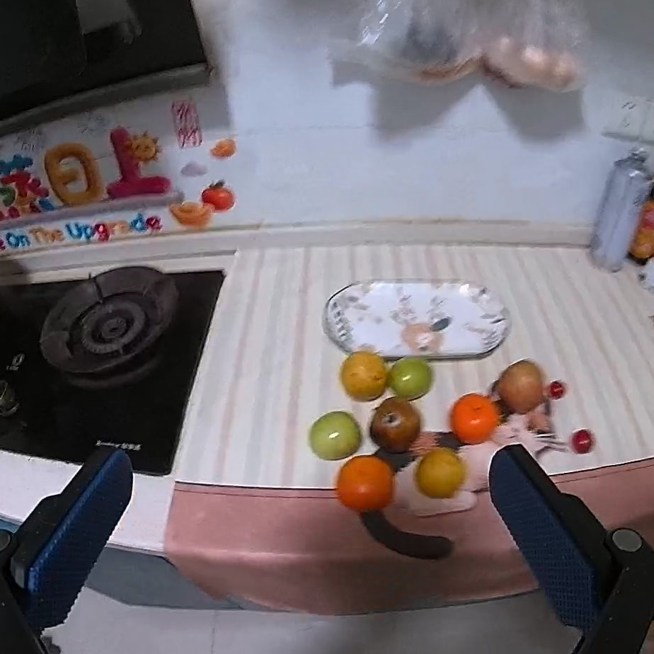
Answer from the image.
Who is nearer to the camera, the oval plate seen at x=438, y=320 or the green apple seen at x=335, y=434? the green apple
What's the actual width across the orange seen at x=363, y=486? around 6.2 centimeters
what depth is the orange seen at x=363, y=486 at around 43.3 centimeters
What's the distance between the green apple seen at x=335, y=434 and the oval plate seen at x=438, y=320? around 27.1 centimeters
